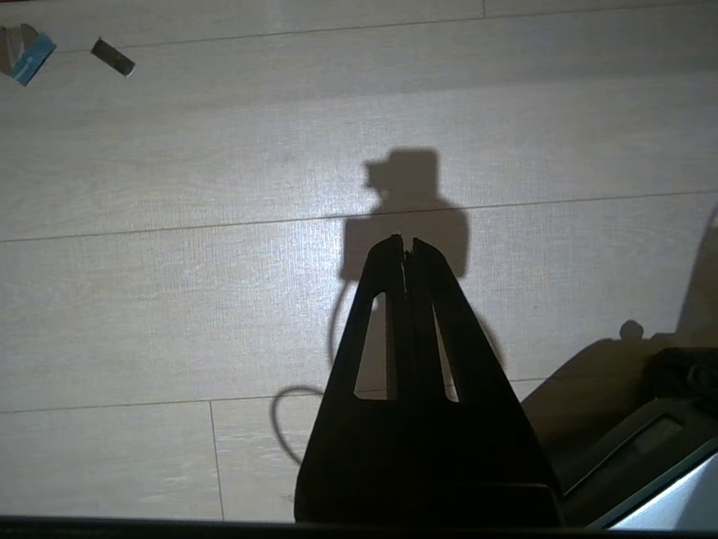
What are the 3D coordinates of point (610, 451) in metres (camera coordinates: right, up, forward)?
(0.188, -0.136, 0.358)

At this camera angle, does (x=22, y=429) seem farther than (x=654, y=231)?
Yes

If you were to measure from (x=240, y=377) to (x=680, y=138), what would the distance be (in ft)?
1.797

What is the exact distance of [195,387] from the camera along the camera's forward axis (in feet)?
1.811

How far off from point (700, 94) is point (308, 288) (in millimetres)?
468

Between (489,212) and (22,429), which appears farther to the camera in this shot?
(22,429)

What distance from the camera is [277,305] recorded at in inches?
21.32

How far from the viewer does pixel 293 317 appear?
0.542 meters

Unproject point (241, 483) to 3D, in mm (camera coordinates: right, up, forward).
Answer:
(-137, -250, 563)

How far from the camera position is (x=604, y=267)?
53.2 centimetres

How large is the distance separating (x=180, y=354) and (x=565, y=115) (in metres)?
0.497

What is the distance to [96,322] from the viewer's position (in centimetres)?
54.9

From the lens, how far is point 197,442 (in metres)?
0.559

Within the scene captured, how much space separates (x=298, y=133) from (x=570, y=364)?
0.395m

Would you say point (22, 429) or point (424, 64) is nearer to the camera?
point (424, 64)

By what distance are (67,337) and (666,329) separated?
67.6cm

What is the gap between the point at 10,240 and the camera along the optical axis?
0.544 metres

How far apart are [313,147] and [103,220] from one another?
246 mm

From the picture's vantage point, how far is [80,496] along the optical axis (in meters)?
0.571

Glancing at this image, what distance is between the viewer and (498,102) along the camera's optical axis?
0.517 metres

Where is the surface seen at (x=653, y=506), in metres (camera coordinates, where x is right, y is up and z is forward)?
(0.187, -0.150, 0.302)
